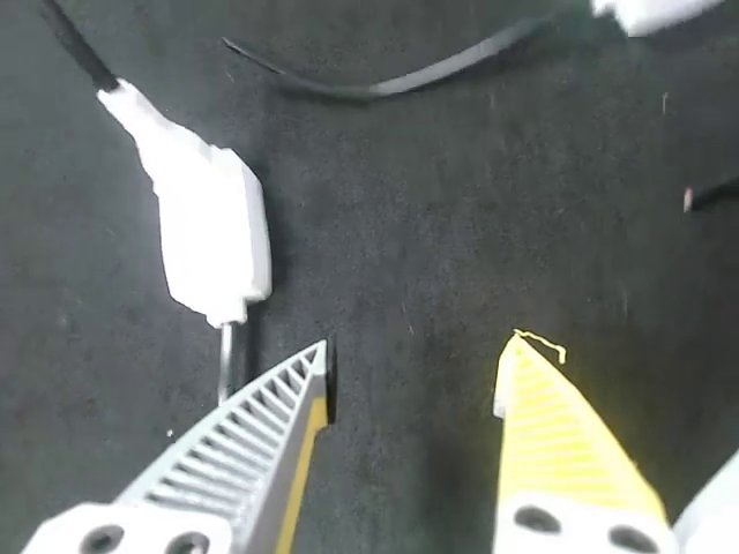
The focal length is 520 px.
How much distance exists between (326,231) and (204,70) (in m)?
0.09

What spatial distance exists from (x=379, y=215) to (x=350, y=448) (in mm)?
73

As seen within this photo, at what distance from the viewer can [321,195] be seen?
0.18m

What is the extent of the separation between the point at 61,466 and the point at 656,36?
237 millimetres

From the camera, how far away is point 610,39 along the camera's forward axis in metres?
0.17

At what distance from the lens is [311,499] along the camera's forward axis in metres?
0.15

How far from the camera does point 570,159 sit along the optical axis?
6.34 inches

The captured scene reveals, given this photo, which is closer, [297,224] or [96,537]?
[96,537]

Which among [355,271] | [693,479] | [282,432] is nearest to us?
[282,432]

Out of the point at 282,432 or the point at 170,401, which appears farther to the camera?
the point at 170,401

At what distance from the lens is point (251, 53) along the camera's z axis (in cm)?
20.4

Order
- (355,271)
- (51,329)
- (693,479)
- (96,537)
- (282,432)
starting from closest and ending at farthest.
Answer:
(96,537) → (282,432) → (693,479) → (355,271) → (51,329)

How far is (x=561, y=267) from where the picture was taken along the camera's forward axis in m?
0.15

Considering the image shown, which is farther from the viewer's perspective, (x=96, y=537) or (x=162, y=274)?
(x=162, y=274)

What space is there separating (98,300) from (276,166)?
81mm

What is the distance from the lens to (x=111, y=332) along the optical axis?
18.6 centimetres

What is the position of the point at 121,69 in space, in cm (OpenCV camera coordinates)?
(-9.9, -8.4, 22.2)

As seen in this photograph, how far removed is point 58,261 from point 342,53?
0.13 metres

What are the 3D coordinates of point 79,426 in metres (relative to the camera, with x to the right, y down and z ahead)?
(-0.094, 0.053, 0.178)

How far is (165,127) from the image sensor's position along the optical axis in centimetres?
15.1

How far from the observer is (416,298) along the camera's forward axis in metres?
0.16

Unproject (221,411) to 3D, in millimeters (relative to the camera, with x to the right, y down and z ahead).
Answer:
(-26, 27, 101)

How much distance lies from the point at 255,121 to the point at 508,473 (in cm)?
15.3
